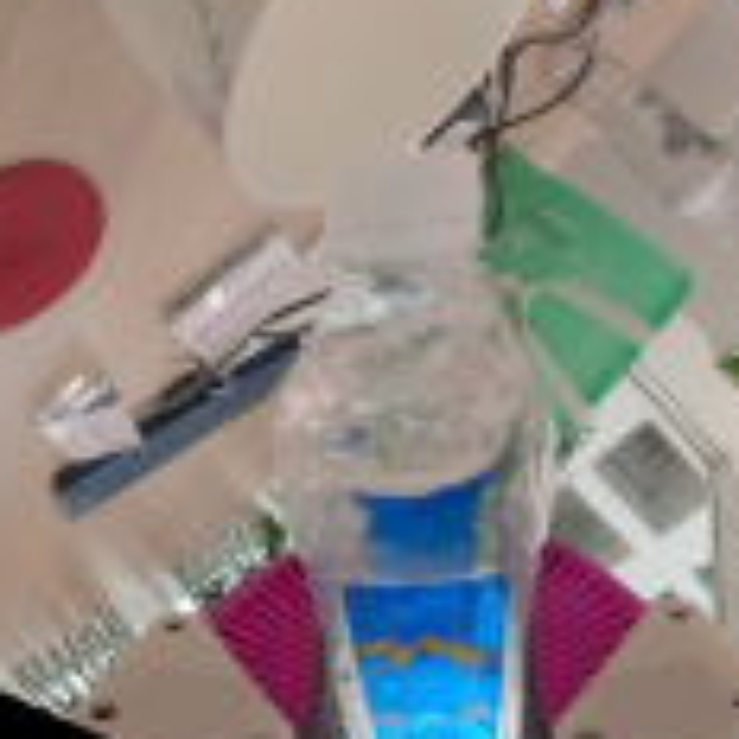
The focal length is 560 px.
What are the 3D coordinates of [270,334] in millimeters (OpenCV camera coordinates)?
(-89, -30, 495)

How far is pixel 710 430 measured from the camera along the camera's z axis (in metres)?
6.04

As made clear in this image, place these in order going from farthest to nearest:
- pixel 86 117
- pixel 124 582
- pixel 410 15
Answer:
pixel 124 582 → pixel 86 117 → pixel 410 15

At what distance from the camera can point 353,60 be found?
13.3cm

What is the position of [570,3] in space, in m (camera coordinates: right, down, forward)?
(0.156, -0.293, 0.355)

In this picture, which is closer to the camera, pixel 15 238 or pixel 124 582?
pixel 15 238

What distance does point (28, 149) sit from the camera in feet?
0.53

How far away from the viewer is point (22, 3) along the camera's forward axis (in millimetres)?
111

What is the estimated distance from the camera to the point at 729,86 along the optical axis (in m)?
0.72

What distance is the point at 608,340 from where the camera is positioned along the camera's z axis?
51.7 cm

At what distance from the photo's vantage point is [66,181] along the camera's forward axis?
18.6 centimetres

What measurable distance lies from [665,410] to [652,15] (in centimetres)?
663.6

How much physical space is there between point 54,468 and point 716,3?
1123 millimetres

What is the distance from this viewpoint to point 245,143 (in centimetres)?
11.1

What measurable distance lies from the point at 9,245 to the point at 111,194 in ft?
0.17

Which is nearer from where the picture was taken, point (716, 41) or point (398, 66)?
point (398, 66)

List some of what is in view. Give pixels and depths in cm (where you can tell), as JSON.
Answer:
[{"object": "red coaster", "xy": [15, 238], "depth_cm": 18.6}, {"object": "clear plastic water bottle", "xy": [410, 468]}, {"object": "white cup", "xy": [353, 41], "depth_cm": 13.0}]

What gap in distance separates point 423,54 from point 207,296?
0.23 meters
